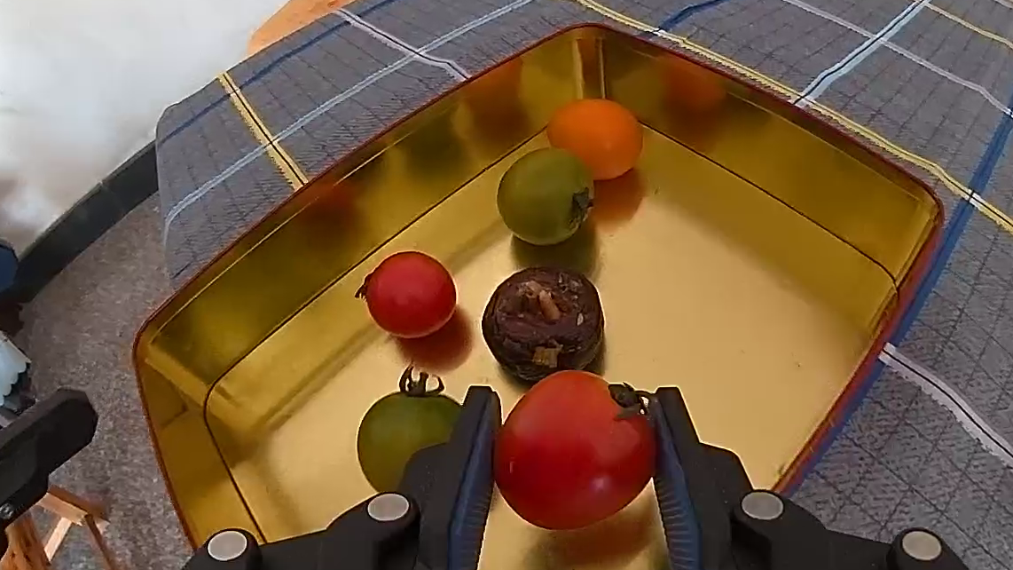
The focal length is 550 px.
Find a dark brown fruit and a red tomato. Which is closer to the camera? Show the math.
Dark brown fruit: at (542, 323), depth ≈ 16.7 cm
Red tomato: at (572, 463), depth ≈ 9.6 cm
Compare the depths: 9.6 < 16.7
Closer to the camera: red tomato
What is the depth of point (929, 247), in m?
0.141
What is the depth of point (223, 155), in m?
0.286
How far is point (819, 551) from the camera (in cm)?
6.4
